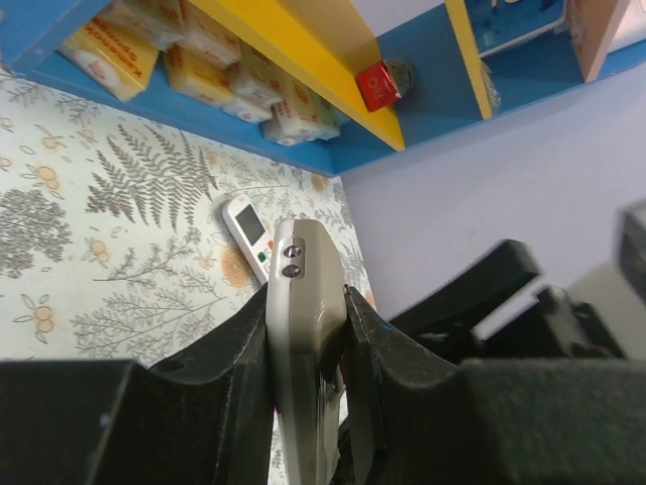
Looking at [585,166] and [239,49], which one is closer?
[239,49]

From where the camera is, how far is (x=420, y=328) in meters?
0.19

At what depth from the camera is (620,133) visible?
1.955 feet

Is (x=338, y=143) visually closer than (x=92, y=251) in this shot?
No

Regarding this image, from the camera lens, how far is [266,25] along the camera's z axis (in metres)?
0.30

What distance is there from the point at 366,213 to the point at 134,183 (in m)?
0.53

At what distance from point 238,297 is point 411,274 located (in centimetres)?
44.1

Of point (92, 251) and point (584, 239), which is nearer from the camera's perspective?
point (92, 251)

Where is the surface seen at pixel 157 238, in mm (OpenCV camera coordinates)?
(-135, -6, 339)

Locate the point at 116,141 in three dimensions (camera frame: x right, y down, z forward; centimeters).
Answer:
(-16.4, -8.6, 32.5)

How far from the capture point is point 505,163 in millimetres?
673

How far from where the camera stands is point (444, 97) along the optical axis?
0.60m

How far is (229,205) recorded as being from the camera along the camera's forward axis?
40.5 cm

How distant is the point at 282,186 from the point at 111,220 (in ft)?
0.91

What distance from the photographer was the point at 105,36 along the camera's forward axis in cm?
29.1

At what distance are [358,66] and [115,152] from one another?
0.33m

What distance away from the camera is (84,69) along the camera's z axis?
294mm
